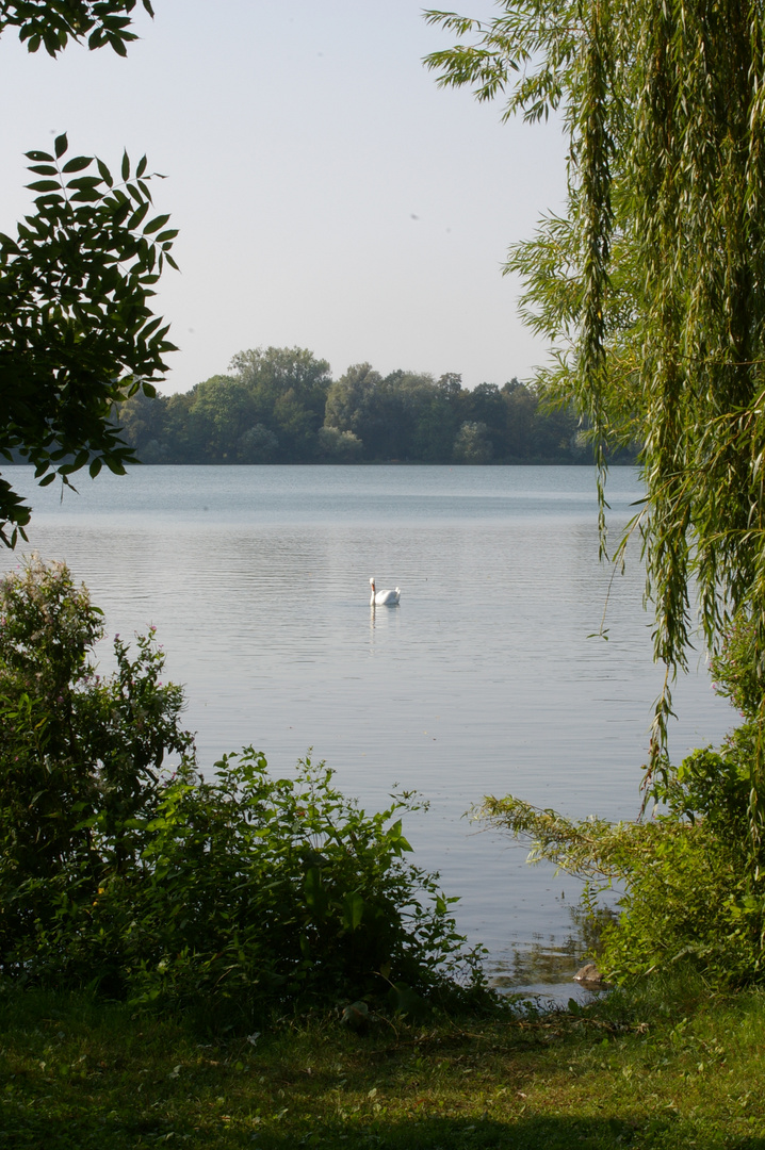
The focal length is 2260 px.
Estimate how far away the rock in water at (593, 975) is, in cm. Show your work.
Endpoints: (585, 965), (605, 989)
True size ≈ 20.0 cm
Size in the image = √((605 - 585)² + (989 - 965)²) = 31 px
Depth = focal length × true size / size in the image = 2260 × 20.0 / 31 = 1458.1 cm
